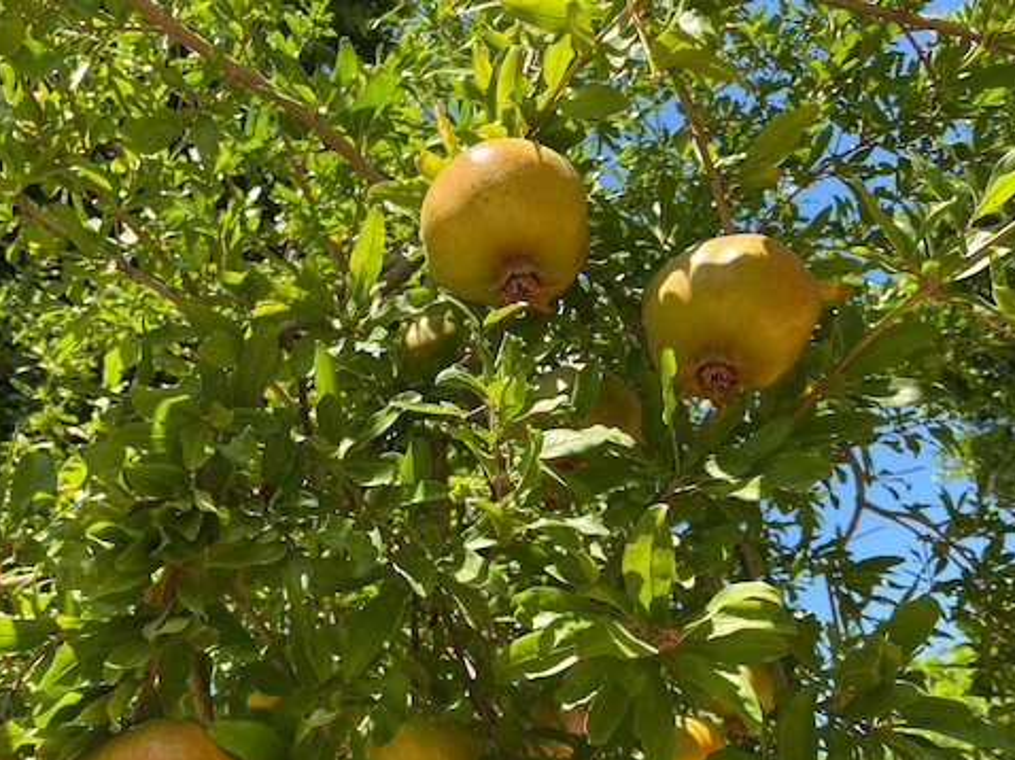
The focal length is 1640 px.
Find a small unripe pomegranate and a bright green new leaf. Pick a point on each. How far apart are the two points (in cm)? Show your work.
Small unripe pomegranate: at (731, 313), depth ≈ 74.9 cm
Bright green new leaf: at (650, 565), depth ≈ 63.1 cm
Difference in the image plane ≈ 12.5 cm
Depth difference = 74.9 − 63.1 = 11.8 cm
Total distance = √(difference in the image plane² + depth difference²) = √(12.5² + 11.8²) = 17.2 cm
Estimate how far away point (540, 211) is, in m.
0.763
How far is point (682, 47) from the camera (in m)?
0.760
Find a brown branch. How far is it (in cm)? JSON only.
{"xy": [703, 149], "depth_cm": 77.7}
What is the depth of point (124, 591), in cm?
65.7
